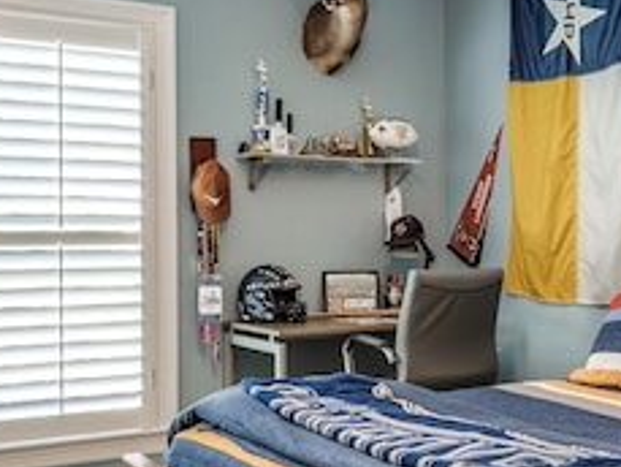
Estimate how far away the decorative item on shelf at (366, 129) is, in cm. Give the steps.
Edges: (366, 98), (368, 156)
True size ≈ 30.6 cm
Apparent size = √((368 - 366)² + (156 - 98)²) = 58 px
Focal length ≈ 940 px
Distance = focal length · true size / apparent size = 940 · 30.6 / 58 = 495.9 cm
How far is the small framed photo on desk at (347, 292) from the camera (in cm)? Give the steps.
Edges: (321, 292), (381, 292)
True size ≈ 30.8 cm
Apparent size = 381 - 321 = 60 px
Distance = focal length · true size / apparent size = 940 · 30.8 / 60 = 482.5 cm
